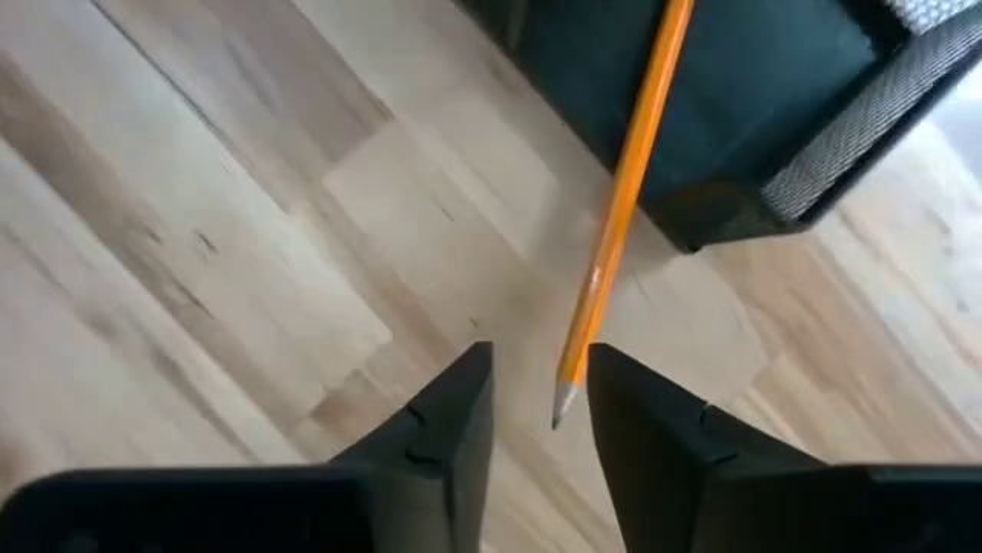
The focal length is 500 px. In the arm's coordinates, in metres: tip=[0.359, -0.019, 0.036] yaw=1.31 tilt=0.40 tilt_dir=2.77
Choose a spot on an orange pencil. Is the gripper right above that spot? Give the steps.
Orange pencil: pixel (594, 292)
Where the gripper would land: (528, 343)
Offset right in the image: about 0.017 m
Offset up in the image: about 0.016 m
Image right, in the arm's axes = (cos(yaw), sin(yaw)) = (cos(1.31), sin(1.31)) = (0.258, 0.966)
Image up, in the arm's axes = (-sin(yaw), cos(yaw)) = (-0.966, 0.258)
Move = offset right * image right + offset up * image up = 0.017 * (0.258, 0.966) + 0.016 * (-0.966, 0.258) = (-0.011, 0.021) m
New position = tip + move = (0.359, -0.019) + (-0.011, 0.021) = (0.348, 0.002) m
Length of the move = sqrt((-0.011)^2 + 0.021^2) = 0.024 m
Lined up (within 0.02 m)? 0.024 >= 0.02, so no
